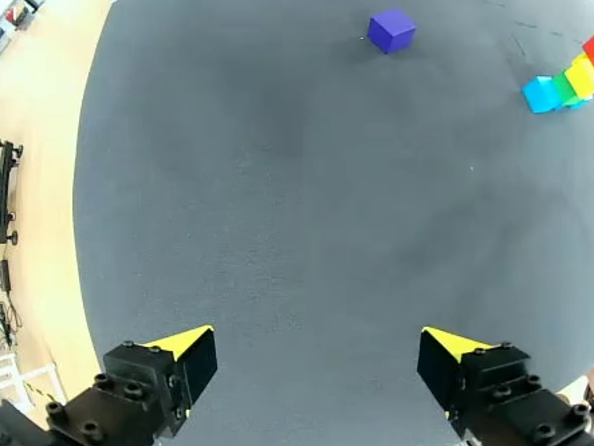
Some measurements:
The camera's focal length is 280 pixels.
Q: What depth does the camera see the purple cube near (392, 32) at? In cm, please.
A: 19.4 centimeters.
Q: Quick one: the spot at (101, 106) or the spot at (389, 235), which is farther out from the camera?
A: The spot at (101, 106).
Q: I want to know how far the spot at (102, 283) is from the camera. In cm, please.
A: 23.3 centimeters.
Q: What depth does the camera see the spot at (154, 312) at? In cm, please.
A: 22.5 centimeters.
Q: Give me the depth of the spot at (439, 216). In cm, please.
A: 20.7 centimeters.
